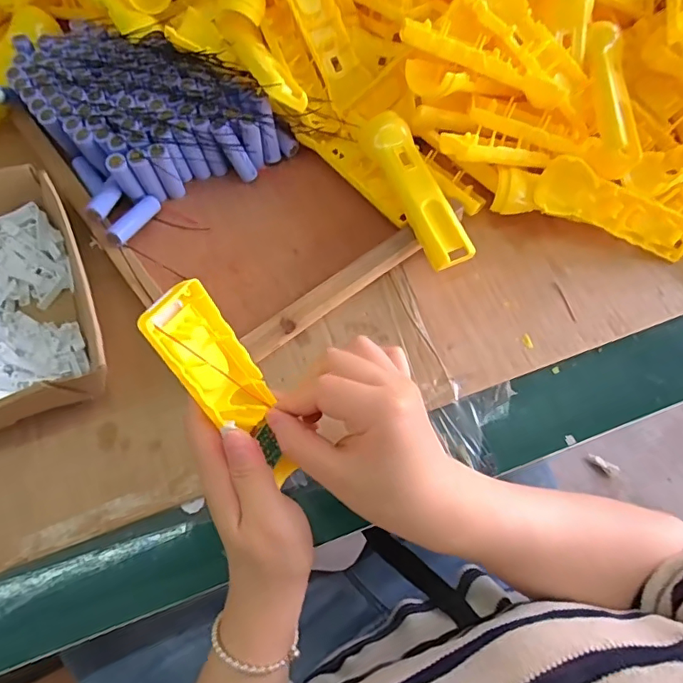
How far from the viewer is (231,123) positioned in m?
0.467

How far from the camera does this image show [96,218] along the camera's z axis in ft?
1.519

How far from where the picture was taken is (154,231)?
1.611 feet

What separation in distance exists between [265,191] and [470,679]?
44.1cm

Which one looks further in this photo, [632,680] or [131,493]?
[131,493]

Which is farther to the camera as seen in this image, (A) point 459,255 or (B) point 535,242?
(B) point 535,242

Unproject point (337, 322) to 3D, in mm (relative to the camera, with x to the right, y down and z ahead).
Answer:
(-4, -17, 464)

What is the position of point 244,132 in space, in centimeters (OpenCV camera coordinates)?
(-9.3, -19.9, 48.0)

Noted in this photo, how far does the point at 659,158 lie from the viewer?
1.638 feet

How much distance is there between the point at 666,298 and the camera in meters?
0.493

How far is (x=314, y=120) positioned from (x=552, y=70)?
231 mm

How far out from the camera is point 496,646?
10.51 inches

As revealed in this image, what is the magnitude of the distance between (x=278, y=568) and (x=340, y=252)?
29.5 centimetres

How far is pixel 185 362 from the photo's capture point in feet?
0.928

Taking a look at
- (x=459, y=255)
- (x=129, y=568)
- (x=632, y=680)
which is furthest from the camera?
(x=459, y=255)

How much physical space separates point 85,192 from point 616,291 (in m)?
0.533

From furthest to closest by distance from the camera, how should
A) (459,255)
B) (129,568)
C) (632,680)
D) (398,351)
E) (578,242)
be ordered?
(578,242) → (459,255) → (129,568) → (398,351) → (632,680)

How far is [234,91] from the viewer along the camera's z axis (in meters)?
0.481

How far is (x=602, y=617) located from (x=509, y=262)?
0.322 metres

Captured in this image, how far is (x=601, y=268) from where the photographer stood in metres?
0.494

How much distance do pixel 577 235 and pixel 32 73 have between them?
56.0cm

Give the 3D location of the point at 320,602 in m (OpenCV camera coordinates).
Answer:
(-0.021, 0.262, 0.504)

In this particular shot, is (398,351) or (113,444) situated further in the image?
(113,444)
